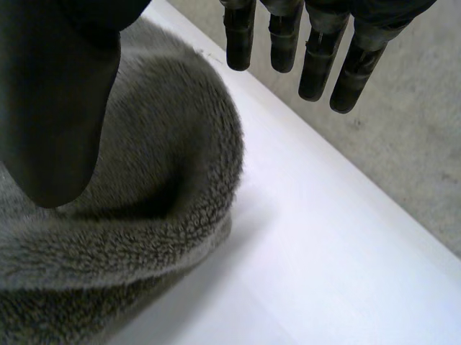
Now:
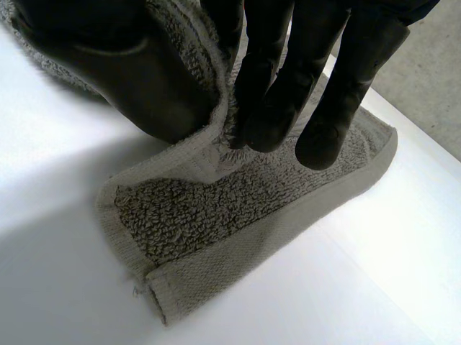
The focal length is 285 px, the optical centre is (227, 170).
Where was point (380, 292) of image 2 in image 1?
out of view
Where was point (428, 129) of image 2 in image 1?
[401, 202]
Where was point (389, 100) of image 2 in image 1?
[365, 173]
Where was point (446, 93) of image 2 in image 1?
[415, 171]
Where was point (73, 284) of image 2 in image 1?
out of view
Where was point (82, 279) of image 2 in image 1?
out of view
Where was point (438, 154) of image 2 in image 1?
[411, 230]
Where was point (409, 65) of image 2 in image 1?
[381, 143]
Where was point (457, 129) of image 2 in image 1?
[426, 203]
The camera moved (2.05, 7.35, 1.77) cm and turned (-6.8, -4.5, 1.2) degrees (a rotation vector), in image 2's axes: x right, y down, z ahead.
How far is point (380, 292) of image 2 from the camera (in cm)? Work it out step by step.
In image 1: out of view, so can't triangulate
Depth ≈ 21.9 cm
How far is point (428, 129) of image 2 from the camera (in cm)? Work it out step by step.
In image 1: (401, 202)
Lens distortion: small
Corrected for the turn = (401, 202) rotated by (6.8, 4.5, -1.2) degrees = (433, 165)
Disparity in y = 165 − 129 = 36 px
Pixels from centre = 165 − 170 = -5 px
Depth = (focal length × move down − pixels from centre × move ahead) / disparity = (285 × 7.35 − (-5) × 1.77) / 36 = (2094.75 − (-8.85)) / 36 = 2103.6 / 36 = 58.4 cm
